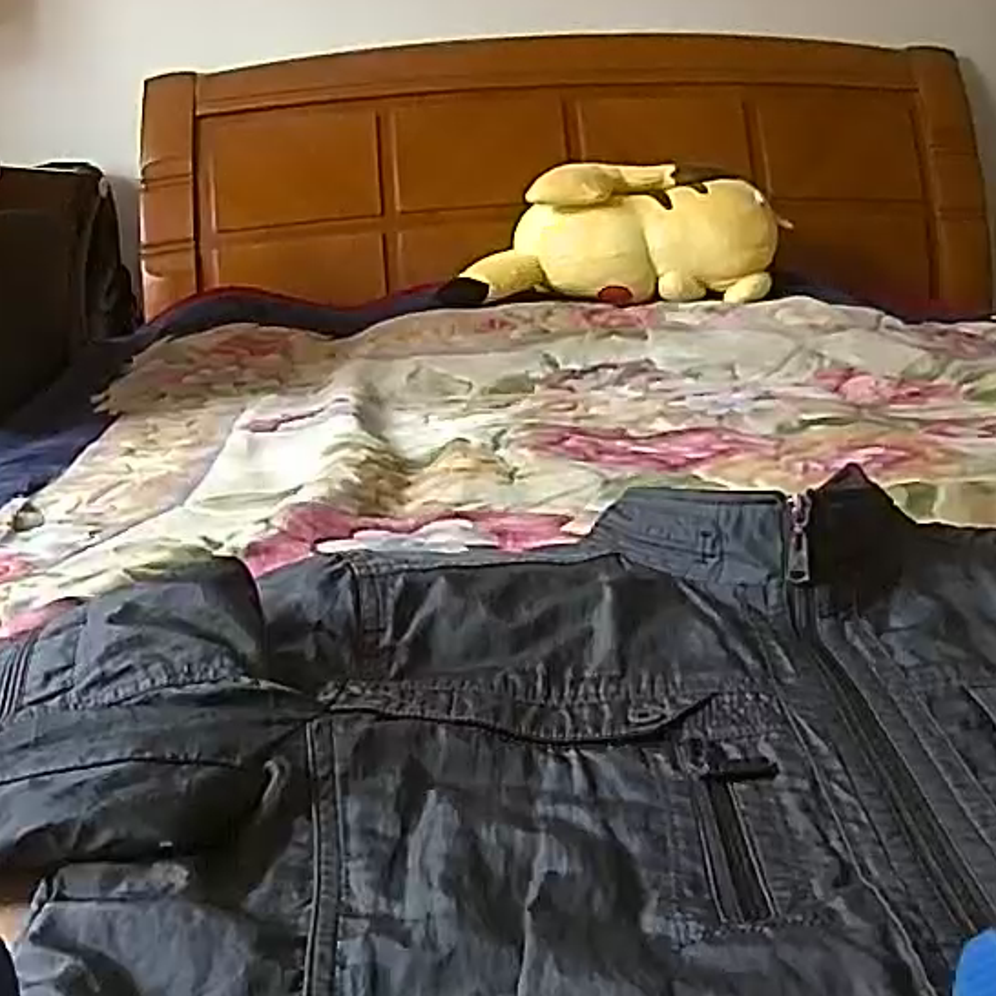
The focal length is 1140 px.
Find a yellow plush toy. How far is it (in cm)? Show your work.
Position in the image: (597, 230)
Opposite edges: (515, 231), (778, 235)
Size in pixels = √((778 − 515)² + (235 − 231)²) = 263 px
Real size ≈ 37.2 cm
Depth = focal length × real size / size in pixels = 1140 × 37.2 / 263 = 161.2 cm
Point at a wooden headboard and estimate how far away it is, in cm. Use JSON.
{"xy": [343, 181], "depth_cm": 170.1}
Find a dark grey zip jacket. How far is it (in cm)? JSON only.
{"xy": [495, 938], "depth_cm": 28.5}
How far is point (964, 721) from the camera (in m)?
0.394
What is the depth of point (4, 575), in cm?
68.6
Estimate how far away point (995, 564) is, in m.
0.520
